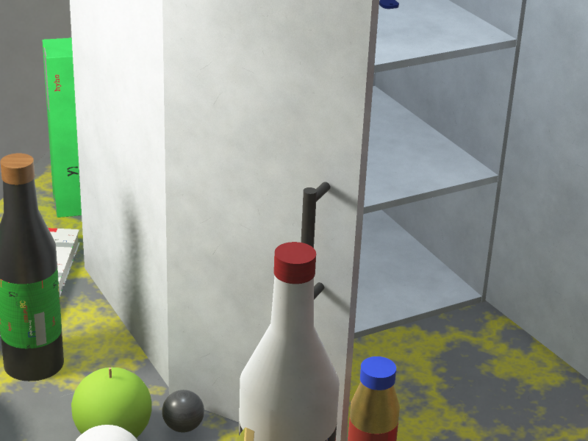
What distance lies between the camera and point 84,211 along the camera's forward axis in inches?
54.03

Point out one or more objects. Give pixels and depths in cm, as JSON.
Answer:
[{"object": "bottle", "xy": [27, 279], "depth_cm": 117.9}, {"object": "ball", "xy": [183, 411], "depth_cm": 115.7}]

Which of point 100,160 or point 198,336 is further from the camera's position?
point 100,160

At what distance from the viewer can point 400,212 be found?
1.509 m

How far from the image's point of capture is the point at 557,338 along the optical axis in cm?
129.7

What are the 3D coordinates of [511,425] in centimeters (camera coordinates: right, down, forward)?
(21.0, 19.9, 120.6)

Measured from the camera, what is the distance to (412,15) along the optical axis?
4.199ft

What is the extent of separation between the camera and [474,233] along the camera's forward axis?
1374mm

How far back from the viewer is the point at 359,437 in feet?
3.514

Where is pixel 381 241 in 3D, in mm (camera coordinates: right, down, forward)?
(104, 25, 1482)

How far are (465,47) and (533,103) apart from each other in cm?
9.3

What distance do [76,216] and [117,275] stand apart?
0.756 ft

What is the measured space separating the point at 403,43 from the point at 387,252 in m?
0.324

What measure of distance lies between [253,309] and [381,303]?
0.281 m

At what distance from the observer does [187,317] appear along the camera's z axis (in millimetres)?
1162

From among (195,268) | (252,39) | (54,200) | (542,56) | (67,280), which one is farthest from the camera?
(54,200)

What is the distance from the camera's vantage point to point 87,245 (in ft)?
4.570

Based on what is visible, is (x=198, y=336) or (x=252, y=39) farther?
(x=198, y=336)
